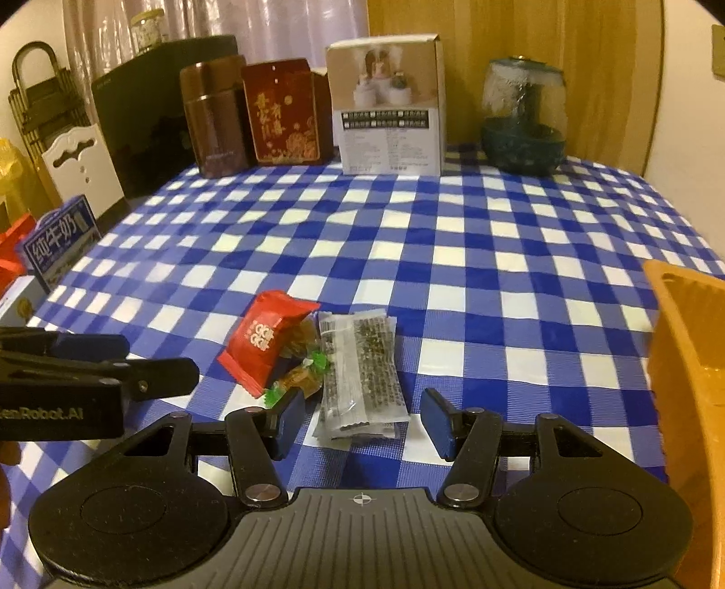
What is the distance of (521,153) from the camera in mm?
382

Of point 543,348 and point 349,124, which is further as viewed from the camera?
point 349,124

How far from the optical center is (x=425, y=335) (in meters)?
0.223

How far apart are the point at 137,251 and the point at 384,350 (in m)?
0.336

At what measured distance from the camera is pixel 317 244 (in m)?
0.316

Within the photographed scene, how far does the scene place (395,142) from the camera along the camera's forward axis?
0.391m

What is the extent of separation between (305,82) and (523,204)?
32.6 cm

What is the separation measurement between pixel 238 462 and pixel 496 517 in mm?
54

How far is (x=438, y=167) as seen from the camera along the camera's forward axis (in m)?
0.401

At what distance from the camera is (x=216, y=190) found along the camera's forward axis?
0.445 metres

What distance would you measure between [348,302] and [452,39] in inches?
17.81

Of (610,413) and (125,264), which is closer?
(610,413)

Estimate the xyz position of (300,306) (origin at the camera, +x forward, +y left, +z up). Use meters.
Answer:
(0.212, 0.038, 0.004)

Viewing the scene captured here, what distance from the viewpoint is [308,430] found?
0.181 m

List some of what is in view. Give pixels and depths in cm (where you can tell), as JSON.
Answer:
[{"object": "red snack packet", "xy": [265, 342], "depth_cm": 20.0}, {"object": "orange bin", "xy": [689, 363]}]

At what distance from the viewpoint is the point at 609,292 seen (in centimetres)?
23.5

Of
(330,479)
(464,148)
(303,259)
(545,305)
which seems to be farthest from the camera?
(464,148)

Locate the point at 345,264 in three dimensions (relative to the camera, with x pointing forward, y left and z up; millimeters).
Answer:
(288, 13, 41)
